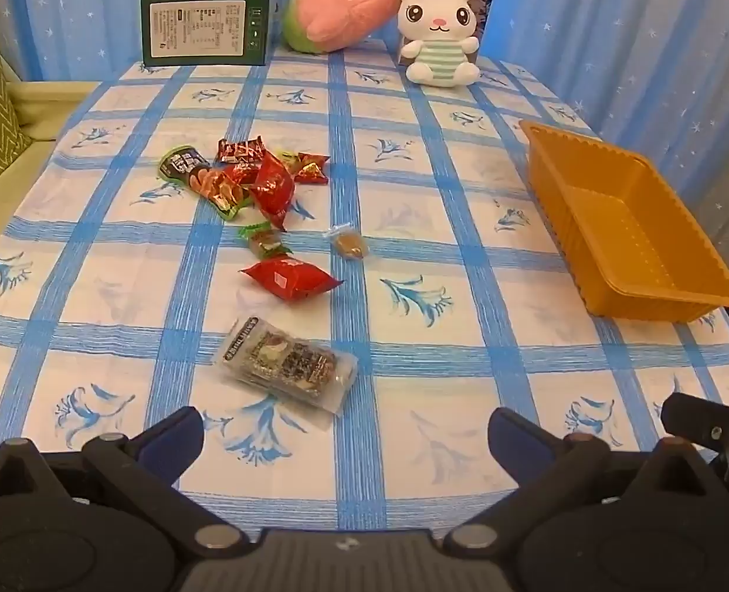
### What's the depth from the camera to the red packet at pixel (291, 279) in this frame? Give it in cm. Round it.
about 30 cm

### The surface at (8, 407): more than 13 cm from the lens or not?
yep

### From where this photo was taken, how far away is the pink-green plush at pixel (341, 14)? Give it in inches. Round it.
about 24 in

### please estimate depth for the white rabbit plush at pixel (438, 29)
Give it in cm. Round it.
about 58 cm

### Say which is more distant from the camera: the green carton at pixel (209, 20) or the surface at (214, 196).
the green carton at pixel (209, 20)

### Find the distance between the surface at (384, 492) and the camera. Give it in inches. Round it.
about 10 in

